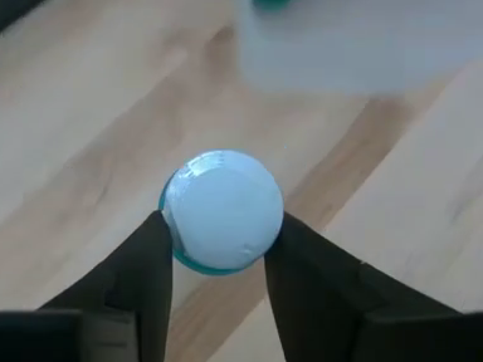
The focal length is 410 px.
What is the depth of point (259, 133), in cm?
25.0
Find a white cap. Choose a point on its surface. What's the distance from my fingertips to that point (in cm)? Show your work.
Where the fingertips would meet: pixel (223, 228), depth ≈ 11.0 cm
White cap: pixel (224, 202), depth ≈ 9.1 cm
Ahead = object depth − fingertip depth = 9.1 − 11.0 = -1.9 cm
Right of the fingertips ≈ -0.2 cm
Down from the fingertips ≈ -0.9 cm
Total distance = √(ahead² + right² + down²) = √((-1.9)² + (-0.2)² + (-0.9)²) = 2.1 cm
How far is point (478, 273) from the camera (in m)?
0.233
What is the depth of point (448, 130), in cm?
26.0
